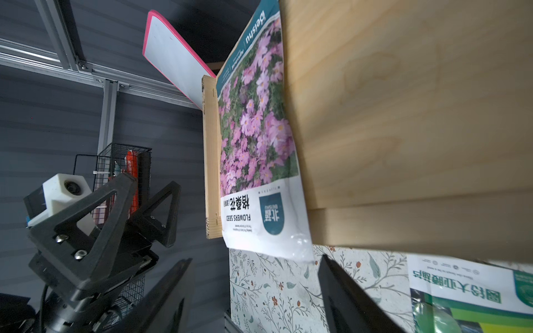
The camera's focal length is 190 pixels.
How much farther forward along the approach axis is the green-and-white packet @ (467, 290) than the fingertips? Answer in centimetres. 5.9 centimetres
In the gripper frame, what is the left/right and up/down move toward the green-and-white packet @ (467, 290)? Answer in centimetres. right by 21.7 centimetres; down by 11.1 centimetres
